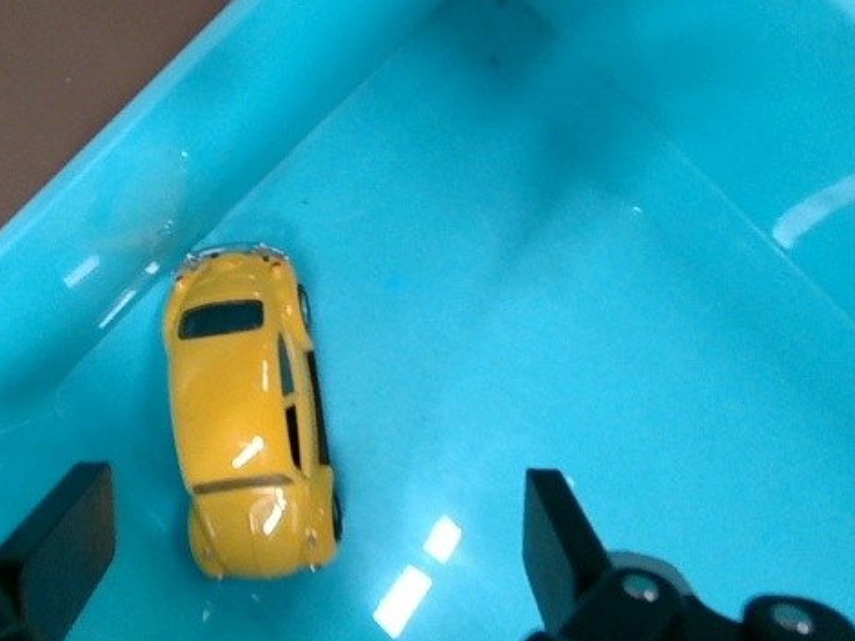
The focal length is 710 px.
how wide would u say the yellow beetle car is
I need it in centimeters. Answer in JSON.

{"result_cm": 4.8}

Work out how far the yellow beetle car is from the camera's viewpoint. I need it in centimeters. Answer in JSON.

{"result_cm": 20.4}

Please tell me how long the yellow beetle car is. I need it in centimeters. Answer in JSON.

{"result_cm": 10.3}

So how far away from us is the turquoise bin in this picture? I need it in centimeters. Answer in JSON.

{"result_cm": 18.8}

